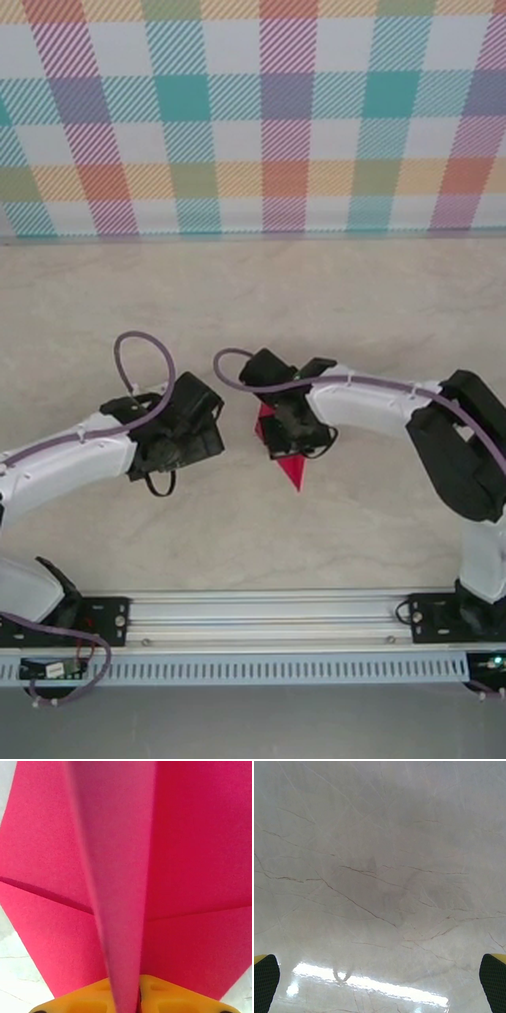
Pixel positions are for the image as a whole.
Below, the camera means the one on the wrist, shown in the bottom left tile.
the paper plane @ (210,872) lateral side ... right
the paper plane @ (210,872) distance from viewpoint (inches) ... 3.1
